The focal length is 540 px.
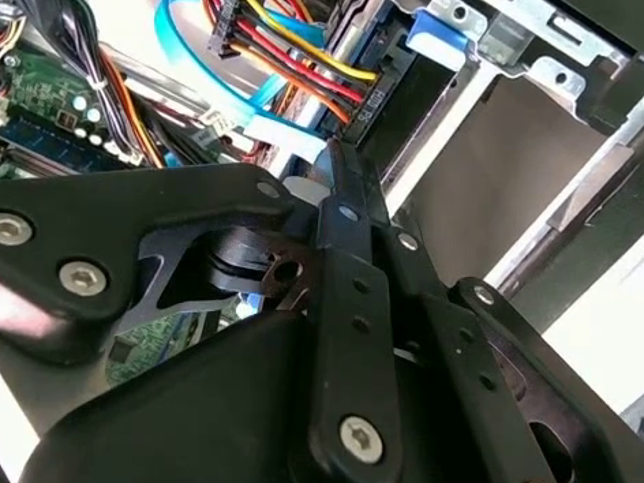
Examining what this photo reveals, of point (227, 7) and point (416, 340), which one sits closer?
point (416, 340)

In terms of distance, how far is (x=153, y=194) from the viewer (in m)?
0.09

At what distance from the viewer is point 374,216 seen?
0.13m

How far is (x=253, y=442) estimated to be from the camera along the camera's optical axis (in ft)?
0.22

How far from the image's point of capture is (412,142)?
171 millimetres

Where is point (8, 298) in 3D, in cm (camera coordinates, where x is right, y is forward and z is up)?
(-3.9, 6.5, -0.7)

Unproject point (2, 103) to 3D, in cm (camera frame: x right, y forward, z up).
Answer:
(-18.6, 30.3, 8.1)

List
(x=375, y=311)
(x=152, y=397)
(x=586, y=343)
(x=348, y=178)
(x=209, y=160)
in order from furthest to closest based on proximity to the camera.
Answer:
(x=586, y=343) → (x=209, y=160) → (x=348, y=178) → (x=375, y=311) → (x=152, y=397)

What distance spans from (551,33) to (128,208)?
11.6 centimetres

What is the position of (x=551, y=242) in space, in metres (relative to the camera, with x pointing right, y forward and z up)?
(0.072, 0.170, 0.000)

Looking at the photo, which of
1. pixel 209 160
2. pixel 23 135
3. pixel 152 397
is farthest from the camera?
pixel 23 135

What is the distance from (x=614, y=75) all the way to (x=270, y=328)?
12.0 cm

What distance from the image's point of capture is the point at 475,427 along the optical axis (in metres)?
0.08

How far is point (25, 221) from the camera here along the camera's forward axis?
0.244 ft

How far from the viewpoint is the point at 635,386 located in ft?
1.46

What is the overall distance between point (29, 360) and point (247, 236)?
49 millimetres

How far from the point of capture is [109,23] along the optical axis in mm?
295

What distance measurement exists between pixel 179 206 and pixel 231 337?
0.086ft

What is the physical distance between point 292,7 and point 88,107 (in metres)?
0.17

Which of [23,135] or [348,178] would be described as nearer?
[348,178]

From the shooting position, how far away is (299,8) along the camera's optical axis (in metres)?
0.19

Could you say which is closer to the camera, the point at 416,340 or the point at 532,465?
the point at 532,465

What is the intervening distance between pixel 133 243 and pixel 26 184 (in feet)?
0.06
